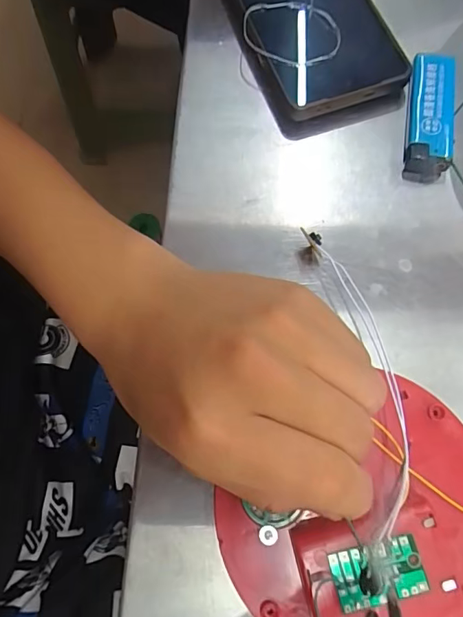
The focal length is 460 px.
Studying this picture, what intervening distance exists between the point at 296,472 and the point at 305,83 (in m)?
0.24

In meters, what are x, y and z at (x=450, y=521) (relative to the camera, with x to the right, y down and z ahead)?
(0.096, 0.093, 0.202)

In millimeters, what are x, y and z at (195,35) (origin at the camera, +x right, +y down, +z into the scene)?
(-23, -172, 285)

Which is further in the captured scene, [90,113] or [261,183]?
[90,113]

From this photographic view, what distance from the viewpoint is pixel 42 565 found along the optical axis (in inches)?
12.71

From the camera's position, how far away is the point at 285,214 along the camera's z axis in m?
0.25

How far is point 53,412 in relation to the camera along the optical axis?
336 millimetres

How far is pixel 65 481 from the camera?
32.9 cm

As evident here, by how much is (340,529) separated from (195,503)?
0.12 m

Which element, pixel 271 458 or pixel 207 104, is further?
pixel 207 104

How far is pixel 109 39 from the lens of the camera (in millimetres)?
1330

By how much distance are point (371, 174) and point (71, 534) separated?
0.31m

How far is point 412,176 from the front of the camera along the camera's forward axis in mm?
257

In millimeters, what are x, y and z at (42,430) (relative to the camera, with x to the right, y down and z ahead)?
(-135, 88, 333)

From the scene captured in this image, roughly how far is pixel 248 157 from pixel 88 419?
22.2 cm

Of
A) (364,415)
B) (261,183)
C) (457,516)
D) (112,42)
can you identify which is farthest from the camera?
(112,42)

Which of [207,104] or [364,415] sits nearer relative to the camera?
[364,415]

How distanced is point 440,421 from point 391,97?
7.32 inches

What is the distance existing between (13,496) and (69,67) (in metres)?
1.02

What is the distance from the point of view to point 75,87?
1080 mm

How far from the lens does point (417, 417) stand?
21.5cm

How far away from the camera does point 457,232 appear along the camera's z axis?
24.5 cm

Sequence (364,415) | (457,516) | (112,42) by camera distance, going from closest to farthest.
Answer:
(364,415) < (457,516) < (112,42)
